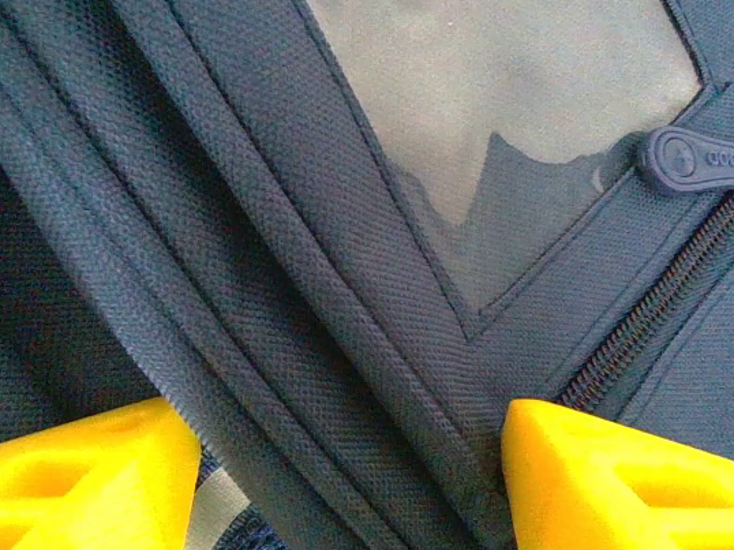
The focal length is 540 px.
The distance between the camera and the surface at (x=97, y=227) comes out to 67 mm.
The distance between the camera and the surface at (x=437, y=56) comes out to 112 mm.
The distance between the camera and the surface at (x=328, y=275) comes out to 79 mm.
